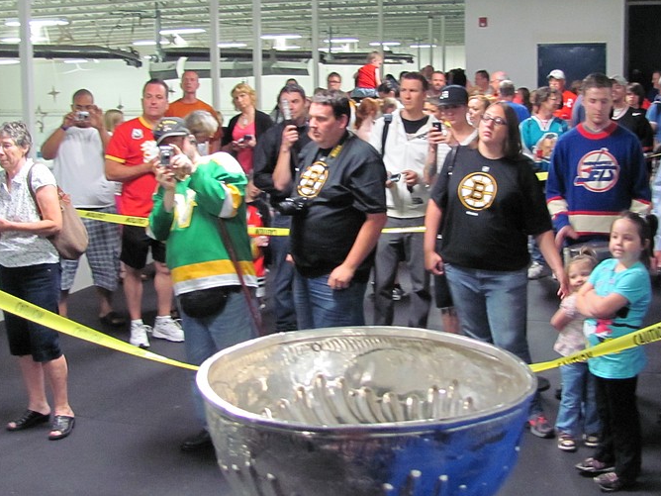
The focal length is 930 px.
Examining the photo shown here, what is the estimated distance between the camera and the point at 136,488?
3.93m

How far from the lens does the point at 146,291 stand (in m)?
7.43

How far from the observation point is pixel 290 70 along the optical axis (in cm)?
1878

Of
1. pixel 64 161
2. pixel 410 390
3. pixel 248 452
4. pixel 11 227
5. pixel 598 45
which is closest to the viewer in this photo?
pixel 248 452

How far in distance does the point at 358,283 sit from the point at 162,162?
3.30 ft

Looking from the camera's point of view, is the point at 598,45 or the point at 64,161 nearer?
the point at 64,161

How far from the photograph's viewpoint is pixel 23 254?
4.41 meters

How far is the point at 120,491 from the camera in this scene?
3.90 metres

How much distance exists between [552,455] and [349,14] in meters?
26.1

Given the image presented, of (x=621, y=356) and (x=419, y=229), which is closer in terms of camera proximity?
(x=621, y=356)

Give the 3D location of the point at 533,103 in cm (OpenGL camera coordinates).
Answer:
(183, 130, -826)

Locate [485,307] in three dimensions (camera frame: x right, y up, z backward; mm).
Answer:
(713, -273, -4276)

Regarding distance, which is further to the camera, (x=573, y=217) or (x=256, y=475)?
(x=573, y=217)

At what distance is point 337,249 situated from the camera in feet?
13.4

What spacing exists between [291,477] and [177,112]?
21.6 feet

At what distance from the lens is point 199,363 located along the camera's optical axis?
422 centimetres

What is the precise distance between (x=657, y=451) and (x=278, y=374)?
122 inches

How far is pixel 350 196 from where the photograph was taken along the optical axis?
402cm

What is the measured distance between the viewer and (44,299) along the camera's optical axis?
449cm

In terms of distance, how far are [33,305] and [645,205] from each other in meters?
2.93

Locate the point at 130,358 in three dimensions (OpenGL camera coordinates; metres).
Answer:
(-1.21, -0.67, -5.77)

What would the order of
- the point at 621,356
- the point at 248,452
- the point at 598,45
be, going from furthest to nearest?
the point at 598,45, the point at 621,356, the point at 248,452

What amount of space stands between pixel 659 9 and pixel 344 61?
789cm
